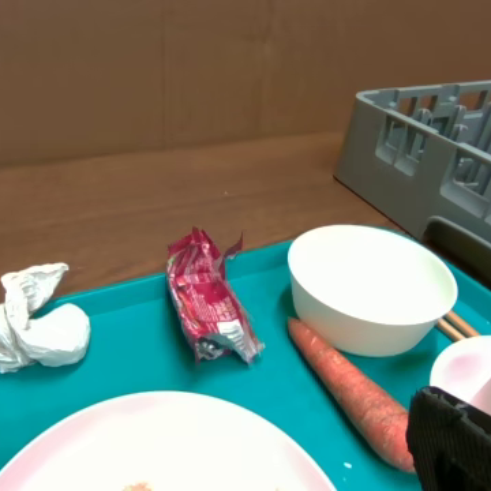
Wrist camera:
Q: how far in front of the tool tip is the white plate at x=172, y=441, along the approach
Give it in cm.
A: The approach-axis offset between the TCP and the white plate at x=172, y=441 is 10.5 cm.
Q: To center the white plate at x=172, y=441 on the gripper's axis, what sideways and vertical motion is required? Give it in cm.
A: The in-plane displacement from the gripper axis to the white plate at x=172, y=441 amounts to 1.4 cm to the left and 13.7 cm down.
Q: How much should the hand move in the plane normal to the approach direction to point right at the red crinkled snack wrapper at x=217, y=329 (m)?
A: To line the gripper up with the red crinkled snack wrapper at x=217, y=329 in its own frame, it should move 0.014 m to the right and 0.123 m down.
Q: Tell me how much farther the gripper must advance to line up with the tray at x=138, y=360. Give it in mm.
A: The approach depth from the fingertips to the tray at x=138, y=360 is about 173 mm.
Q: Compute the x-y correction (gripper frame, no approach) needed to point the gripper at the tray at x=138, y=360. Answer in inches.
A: In gripper coordinates, pointing the fingers straight at the tray at x=138, y=360 calls for a shift of 1.7 in to the left and 5.4 in down.
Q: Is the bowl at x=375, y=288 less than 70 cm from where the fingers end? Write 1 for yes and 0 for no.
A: 1
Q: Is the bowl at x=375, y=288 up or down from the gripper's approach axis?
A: For pointing at the bowl at x=375, y=288, the required vertical shift in the gripper's frame is down.
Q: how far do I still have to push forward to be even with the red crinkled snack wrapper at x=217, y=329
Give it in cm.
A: Only counting the approach direction, the red crinkled snack wrapper at x=217, y=329 is forward of the fingertip plane by 19.2 cm.
